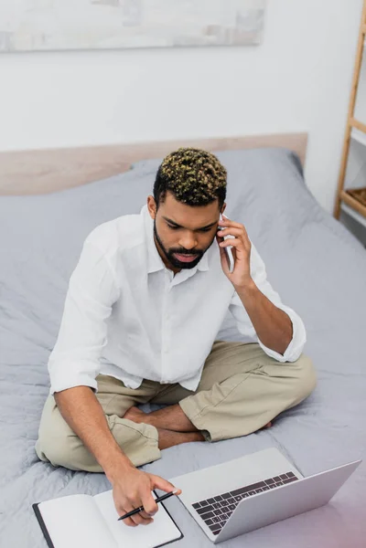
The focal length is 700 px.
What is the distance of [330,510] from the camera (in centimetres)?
129

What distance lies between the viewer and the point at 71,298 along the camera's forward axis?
138 cm

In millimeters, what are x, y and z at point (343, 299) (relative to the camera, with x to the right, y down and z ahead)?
(463, 73, 2004)

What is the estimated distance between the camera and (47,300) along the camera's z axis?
193cm

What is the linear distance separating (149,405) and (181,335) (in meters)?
0.21

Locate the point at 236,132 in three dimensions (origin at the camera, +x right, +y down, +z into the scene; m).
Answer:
(0.20, -0.52, 2.55)

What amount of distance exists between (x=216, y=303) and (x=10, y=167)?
1112mm

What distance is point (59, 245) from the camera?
208cm

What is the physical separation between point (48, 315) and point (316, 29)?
1.43m

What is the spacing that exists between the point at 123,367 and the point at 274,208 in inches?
38.5

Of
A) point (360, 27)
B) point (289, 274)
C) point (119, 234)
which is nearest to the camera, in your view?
point (119, 234)

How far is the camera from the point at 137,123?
95.7 inches

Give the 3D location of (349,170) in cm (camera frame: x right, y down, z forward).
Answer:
(66, -41, 277)

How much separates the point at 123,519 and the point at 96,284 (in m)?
0.45

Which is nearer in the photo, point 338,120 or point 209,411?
point 209,411

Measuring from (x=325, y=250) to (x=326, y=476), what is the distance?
1.16 meters

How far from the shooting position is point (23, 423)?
1.50 meters

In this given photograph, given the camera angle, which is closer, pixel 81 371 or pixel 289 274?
pixel 81 371

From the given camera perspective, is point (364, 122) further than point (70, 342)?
Yes

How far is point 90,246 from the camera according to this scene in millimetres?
1413

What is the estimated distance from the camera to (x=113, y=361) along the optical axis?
5.04ft

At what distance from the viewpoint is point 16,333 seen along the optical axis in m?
1.81

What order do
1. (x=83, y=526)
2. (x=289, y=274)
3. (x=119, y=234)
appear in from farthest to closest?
(x=289, y=274) → (x=119, y=234) → (x=83, y=526)
